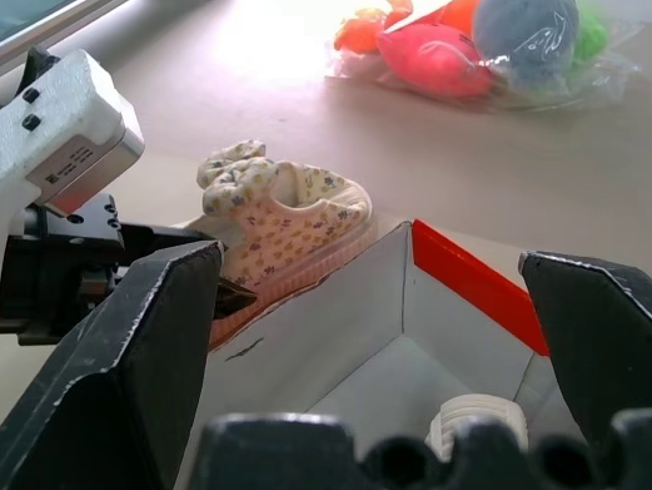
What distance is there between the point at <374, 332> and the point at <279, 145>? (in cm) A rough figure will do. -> The point at <374, 332> and the point at <279, 145> sit about 19 centimeters from each other.
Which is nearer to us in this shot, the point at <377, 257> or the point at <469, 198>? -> The point at <377, 257> and the point at <469, 198> differ in depth, and the closer of them is the point at <377, 257>.
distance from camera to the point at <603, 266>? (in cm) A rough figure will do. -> The point at <603, 266> has a depth from the camera of 8 centimeters.
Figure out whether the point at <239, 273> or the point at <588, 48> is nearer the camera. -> From the camera's viewpoint, the closer of the point at <588, 48> and the point at <239, 273> is the point at <239, 273>.
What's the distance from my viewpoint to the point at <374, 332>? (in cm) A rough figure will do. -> The camera sees the point at <374, 332> at a depth of 24 centimeters.
